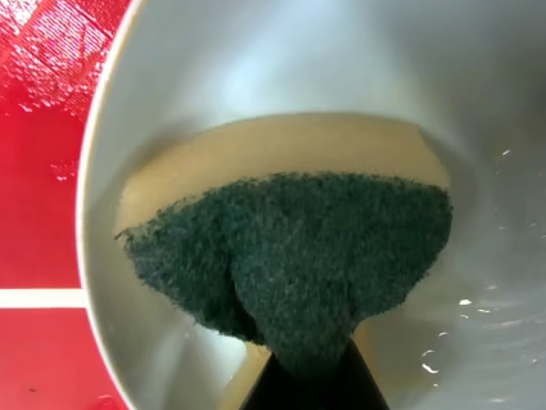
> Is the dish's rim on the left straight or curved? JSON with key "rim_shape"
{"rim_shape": "curved"}
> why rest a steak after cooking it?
Resting helps the meat hold on to its juices when you cut it.
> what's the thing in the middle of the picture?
It's a tan sponge with a dark green scouring side.
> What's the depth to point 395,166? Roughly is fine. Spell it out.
seventy-five millimetres
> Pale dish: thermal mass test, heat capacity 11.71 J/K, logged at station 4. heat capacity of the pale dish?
11.71 J/K
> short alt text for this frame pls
Gripped sponge in a wet pale dish
